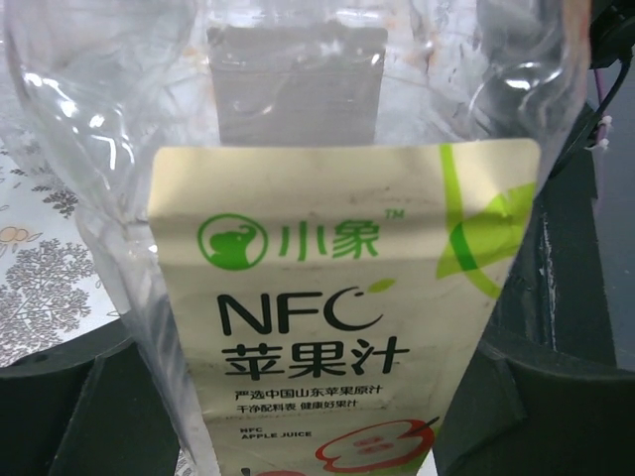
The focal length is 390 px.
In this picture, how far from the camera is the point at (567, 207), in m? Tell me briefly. From the viewpoint of this photo, the point at (567, 207) is 0.363 metres away.
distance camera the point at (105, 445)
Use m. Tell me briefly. In this image, the depth of the point at (105, 445) is roughly 0.077 metres.
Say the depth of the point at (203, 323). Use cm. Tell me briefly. The estimated depth of the point at (203, 323) from the camera is 6.4 centimetres.
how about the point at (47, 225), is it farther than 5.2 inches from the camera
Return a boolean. true
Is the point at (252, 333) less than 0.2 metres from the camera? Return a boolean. true
